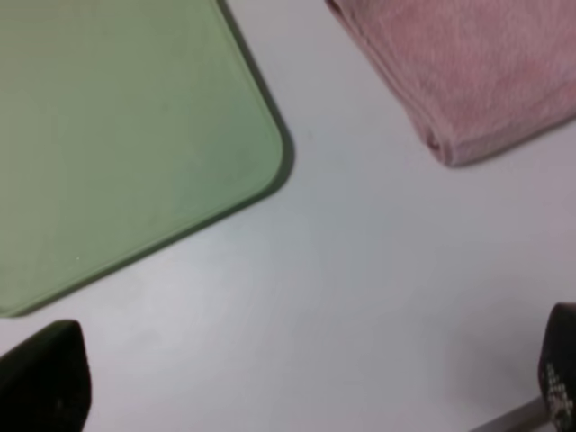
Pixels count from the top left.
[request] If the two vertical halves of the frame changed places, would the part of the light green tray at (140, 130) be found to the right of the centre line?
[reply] yes
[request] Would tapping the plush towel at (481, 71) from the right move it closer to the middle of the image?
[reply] yes
